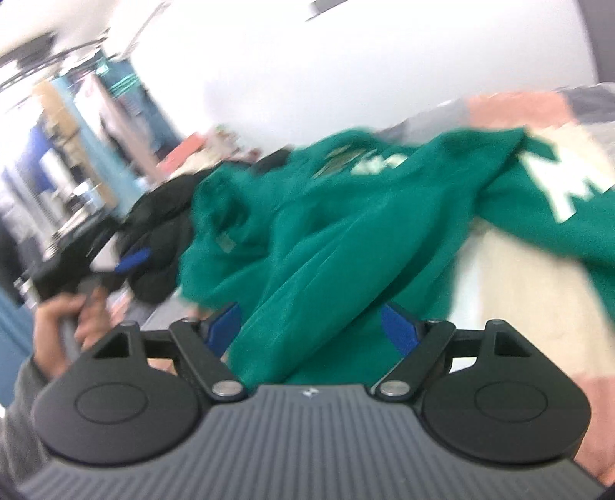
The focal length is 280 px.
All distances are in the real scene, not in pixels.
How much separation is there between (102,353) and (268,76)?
187.4 cm

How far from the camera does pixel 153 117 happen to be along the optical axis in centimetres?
163.8

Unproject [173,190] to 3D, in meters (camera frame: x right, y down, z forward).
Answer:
(-0.425, -0.157, 0.807)

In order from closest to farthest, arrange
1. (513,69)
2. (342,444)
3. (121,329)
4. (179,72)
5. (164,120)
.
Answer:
(342,444) → (121,329) → (513,69) → (179,72) → (164,120)

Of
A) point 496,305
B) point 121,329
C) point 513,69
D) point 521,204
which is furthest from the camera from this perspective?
point 513,69

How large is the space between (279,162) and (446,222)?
554 millimetres

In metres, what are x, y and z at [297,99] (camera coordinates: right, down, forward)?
(-0.087, -0.889, 1.639)

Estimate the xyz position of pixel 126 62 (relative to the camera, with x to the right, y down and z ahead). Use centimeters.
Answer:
(-157.1, -151.8, 168.9)

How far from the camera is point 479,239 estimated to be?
0.303 meters

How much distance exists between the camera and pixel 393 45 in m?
1.212

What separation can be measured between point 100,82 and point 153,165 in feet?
2.165

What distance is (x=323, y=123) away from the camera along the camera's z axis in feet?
5.578

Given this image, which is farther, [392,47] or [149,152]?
[149,152]

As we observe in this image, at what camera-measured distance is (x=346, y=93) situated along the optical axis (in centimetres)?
150.8

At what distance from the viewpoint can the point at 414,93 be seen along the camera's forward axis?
1.362 metres

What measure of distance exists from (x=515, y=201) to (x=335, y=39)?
1.474 m

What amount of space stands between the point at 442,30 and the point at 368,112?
0.679 meters

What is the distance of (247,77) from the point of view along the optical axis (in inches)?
64.21

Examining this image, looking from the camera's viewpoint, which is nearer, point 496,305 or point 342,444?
point 342,444

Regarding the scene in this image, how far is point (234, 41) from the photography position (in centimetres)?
145.7

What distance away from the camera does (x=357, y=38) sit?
125.2 cm

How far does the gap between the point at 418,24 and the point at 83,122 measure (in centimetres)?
191.8

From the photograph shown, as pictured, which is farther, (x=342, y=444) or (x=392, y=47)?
(x=392, y=47)
